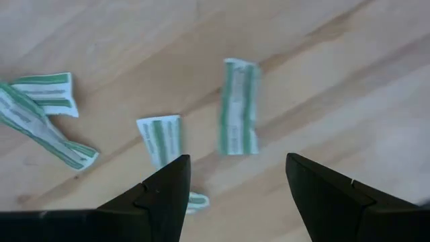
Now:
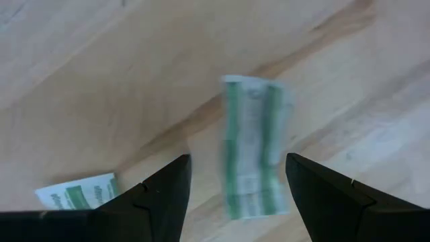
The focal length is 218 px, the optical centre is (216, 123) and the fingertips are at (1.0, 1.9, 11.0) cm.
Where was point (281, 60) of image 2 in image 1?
[283, 53]
